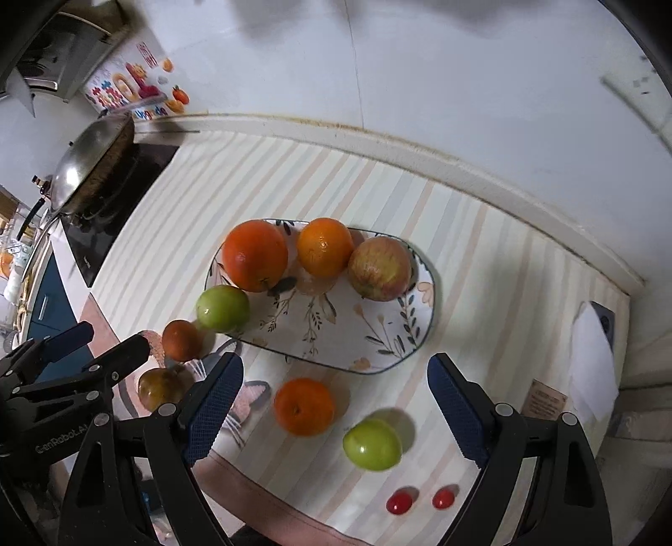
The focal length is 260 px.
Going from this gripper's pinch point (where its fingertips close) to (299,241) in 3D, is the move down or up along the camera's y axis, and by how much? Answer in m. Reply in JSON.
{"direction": "up", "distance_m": 0.083}

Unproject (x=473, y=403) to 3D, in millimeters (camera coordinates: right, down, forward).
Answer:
(49, 41, 74)

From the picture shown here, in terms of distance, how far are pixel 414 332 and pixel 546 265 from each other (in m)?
0.22

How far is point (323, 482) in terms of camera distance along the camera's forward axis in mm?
231

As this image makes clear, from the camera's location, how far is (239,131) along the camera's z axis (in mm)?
440

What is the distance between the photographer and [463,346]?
0.853 ft

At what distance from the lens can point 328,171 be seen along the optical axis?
0.37 meters

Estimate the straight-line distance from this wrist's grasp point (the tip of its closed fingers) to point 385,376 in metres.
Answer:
0.16

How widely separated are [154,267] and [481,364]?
50.1 centimetres

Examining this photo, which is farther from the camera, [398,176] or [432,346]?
[398,176]

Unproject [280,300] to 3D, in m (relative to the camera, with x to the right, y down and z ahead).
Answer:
(-0.063, 0.018, 0.303)

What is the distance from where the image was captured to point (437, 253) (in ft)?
0.98

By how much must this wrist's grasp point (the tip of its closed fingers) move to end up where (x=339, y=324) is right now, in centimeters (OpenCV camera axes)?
(0.5, 0.7, 15.3)

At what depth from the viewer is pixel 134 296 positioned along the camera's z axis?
357mm

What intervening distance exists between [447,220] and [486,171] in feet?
0.30

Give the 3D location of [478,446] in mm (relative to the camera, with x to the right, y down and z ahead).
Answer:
(46, 51, 61)

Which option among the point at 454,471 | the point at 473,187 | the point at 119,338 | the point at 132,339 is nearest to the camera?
the point at 132,339

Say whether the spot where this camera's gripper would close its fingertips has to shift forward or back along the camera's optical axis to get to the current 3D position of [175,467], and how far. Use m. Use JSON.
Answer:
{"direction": "back", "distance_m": 0.083}

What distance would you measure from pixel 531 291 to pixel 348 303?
0.24 m

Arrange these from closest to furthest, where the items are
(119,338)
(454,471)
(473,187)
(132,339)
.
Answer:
(132,339) < (454,471) < (473,187) < (119,338)

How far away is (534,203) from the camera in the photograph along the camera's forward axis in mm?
258

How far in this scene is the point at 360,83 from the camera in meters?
0.25

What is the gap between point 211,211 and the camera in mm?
381

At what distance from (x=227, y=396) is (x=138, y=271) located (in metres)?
0.42

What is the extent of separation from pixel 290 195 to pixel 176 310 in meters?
0.24

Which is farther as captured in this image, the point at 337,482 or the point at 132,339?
the point at 337,482

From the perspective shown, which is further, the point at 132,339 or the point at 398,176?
the point at 398,176
